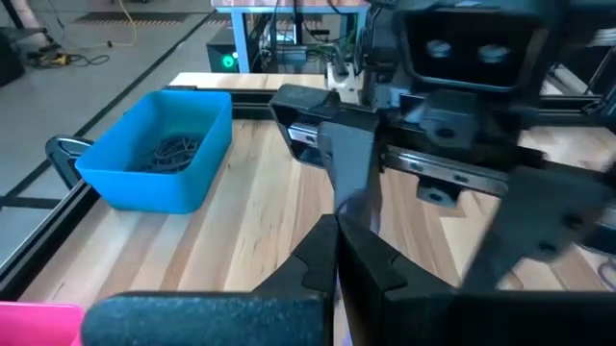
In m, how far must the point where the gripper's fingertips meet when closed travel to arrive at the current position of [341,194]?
0.03

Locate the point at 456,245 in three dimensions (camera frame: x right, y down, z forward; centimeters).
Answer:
(15.3, 7.3, 32.5)

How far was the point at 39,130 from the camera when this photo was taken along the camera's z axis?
6.905 feet

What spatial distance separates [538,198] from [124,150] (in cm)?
43.6

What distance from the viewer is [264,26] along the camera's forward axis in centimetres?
213.8

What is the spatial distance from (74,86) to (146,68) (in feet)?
1.95

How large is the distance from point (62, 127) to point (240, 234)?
8.060ft

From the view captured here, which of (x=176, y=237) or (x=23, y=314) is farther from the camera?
(x=176, y=237)

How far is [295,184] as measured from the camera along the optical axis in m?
0.40

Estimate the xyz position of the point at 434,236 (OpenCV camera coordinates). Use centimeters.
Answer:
(13.3, 6.6, 33.3)

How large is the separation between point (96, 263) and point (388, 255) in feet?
1.11

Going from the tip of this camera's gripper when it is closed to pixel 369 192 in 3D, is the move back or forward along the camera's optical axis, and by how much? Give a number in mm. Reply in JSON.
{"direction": "forward", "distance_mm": 31}

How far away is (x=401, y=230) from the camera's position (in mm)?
341

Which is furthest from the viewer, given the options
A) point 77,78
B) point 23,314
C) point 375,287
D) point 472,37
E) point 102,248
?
point 77,78

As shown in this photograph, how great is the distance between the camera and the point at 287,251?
1.053 ft

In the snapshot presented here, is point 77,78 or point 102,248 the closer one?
point 102,248

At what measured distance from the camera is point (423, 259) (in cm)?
31.3

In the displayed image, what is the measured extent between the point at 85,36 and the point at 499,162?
4639mm

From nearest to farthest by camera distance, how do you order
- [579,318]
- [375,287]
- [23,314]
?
[579,318] < [375,287] < [23,314]

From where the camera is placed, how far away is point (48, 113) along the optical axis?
2264 millimetres

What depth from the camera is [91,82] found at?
268.0 centimetres

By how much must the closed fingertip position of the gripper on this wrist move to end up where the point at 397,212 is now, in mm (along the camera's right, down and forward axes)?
(91, 24, 250)

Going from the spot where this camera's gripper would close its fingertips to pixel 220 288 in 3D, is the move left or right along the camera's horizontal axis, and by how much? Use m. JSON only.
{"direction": "left", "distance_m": 0.093}

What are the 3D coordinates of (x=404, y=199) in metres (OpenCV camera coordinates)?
(0.114, 0.029, 0.376)

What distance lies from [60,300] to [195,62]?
306.0 cm

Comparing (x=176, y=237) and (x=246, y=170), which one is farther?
(x=246, y=170)

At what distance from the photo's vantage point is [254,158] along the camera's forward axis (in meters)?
0.44
